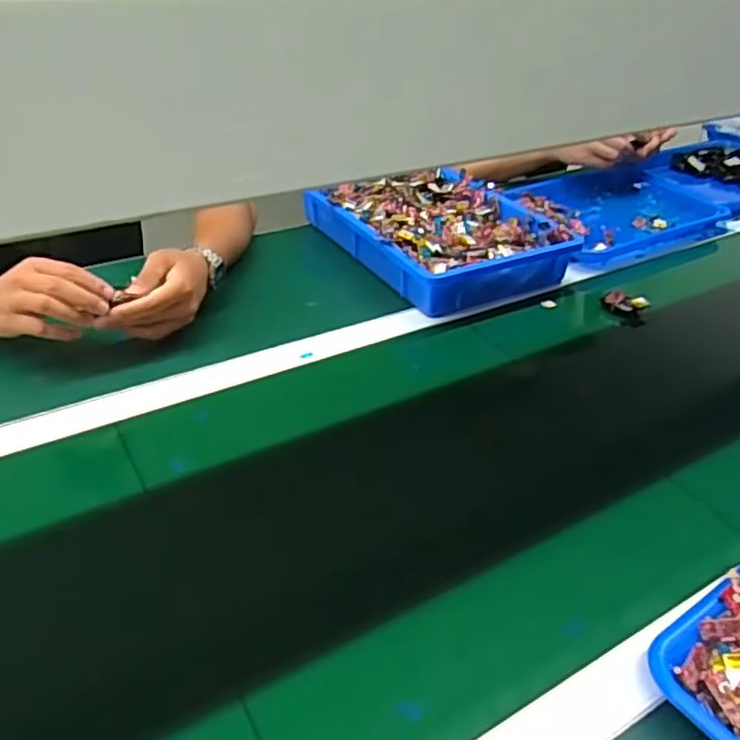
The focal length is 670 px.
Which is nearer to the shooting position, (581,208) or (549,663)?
(549,663)

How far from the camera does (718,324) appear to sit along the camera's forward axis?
1.670 meters

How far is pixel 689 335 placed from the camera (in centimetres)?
173.2

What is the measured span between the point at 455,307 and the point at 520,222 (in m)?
0.205

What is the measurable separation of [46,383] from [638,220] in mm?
867

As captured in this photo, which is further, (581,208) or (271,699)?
(581,208)

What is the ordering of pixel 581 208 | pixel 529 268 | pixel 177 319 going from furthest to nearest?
pixel 581 208, pixel 529 268, pixel 177 319

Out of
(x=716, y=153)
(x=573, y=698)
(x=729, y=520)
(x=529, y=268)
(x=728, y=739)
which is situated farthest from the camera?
(x=716, y=153)

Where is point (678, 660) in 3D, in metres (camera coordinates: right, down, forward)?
(0.202, 0.190, 0.437)

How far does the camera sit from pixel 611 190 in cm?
117.2

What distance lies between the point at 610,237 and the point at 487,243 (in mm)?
212

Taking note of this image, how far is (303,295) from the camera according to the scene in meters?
0.835

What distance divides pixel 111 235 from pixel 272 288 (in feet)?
1.326

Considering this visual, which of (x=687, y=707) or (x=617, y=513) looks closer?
(x=687, y=707)

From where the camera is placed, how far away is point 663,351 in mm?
1786

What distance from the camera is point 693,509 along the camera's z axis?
22.90 inches

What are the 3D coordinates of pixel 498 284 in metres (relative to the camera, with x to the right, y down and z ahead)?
(0.157, -0.105, 0.821)

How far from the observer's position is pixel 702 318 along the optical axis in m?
1.687

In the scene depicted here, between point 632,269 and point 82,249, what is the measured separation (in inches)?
32.70

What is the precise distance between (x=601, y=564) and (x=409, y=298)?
38.9 centimetres

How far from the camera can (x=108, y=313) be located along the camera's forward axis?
65.8 cm

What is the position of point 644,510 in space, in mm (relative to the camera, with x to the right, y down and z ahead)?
(239, 123, 582)

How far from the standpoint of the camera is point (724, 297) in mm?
1645
